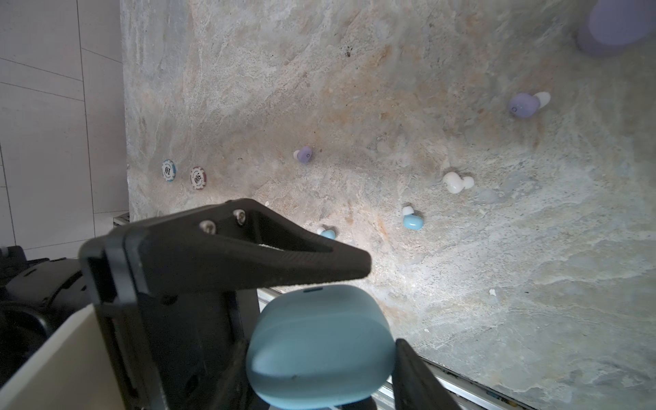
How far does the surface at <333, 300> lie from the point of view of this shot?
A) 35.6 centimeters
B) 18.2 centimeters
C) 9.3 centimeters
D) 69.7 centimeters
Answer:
C
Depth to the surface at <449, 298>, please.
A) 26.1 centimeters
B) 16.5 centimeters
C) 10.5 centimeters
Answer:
A
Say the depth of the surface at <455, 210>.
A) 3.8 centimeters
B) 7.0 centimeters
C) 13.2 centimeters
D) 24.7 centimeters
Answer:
D
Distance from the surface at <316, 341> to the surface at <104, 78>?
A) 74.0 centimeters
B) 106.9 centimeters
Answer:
A
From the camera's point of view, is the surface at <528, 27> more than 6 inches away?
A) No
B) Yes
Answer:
B
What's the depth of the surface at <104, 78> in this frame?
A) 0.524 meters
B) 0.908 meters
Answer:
A
